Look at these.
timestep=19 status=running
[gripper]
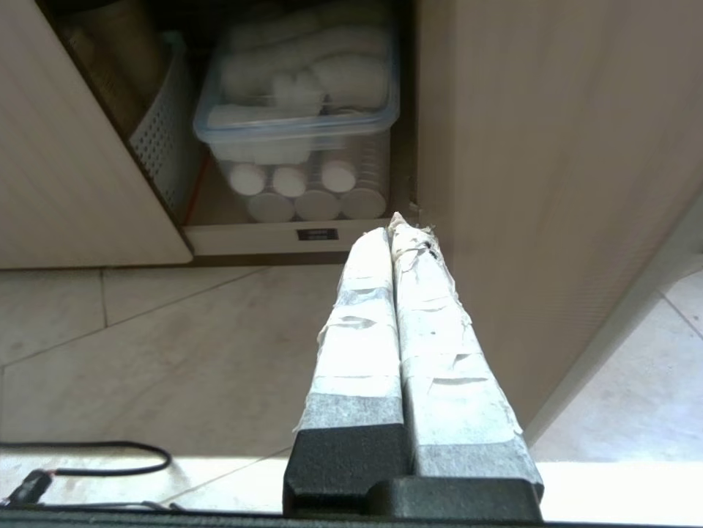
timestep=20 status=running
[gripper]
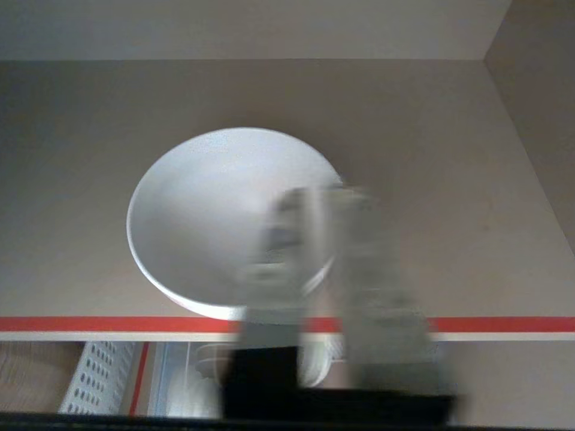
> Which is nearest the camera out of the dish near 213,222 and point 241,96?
The dish near 213,222.
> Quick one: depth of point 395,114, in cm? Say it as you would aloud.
Thirty-four centimetres.
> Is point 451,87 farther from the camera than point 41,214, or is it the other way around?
Point 451,87.
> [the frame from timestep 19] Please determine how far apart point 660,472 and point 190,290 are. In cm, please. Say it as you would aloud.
Eighty-one centimetres.
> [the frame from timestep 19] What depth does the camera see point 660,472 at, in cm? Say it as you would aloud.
Sixty-four centimetres.
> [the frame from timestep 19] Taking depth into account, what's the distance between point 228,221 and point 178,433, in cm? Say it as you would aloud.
Thirty-seven centimetres.
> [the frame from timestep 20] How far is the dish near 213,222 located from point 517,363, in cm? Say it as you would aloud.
Twenty-seven centimetres.
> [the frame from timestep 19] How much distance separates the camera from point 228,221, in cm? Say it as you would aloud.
Eighty-seven centimetres.
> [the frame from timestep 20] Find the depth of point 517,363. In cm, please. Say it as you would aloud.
Thirty-two centimetres.
